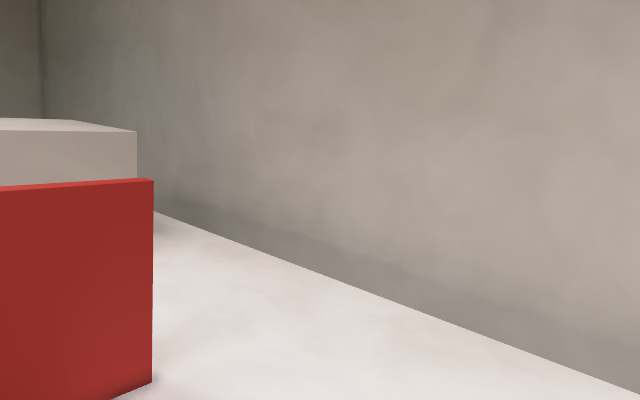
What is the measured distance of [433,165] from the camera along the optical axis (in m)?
1.595

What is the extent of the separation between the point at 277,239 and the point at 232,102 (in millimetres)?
690

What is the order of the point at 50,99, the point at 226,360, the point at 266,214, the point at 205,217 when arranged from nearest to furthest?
the point at 226,360, the point at 266,214, the point at 205,217, the point at 50,99

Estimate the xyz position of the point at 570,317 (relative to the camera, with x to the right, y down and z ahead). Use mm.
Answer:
(716, 336, 1356)

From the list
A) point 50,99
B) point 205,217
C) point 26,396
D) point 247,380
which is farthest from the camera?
point 50,99

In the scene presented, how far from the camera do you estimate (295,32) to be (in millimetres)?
1949

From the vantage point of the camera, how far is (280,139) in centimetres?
206.5

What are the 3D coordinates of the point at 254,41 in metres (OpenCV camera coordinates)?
(-0.292, -0.707, 2.115)

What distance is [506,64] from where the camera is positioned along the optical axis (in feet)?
4.616

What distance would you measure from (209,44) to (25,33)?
219.1 centimetres

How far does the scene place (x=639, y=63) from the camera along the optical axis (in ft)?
3.915

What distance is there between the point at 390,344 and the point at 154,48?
2205 millimetres

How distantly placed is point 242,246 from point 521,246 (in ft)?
3.351

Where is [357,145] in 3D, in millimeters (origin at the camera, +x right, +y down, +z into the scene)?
(142, -206, 1795)

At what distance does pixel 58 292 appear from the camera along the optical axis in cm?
77.8

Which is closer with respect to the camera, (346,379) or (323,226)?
(346,379)

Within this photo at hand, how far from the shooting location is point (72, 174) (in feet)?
5.425

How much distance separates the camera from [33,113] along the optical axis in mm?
3754

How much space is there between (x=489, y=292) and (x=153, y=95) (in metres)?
2.113

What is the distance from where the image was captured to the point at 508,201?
4.728ft

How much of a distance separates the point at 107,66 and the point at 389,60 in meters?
2.146

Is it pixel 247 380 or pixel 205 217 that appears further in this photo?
pixel 205 217

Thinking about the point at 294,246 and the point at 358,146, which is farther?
the point at 294,246
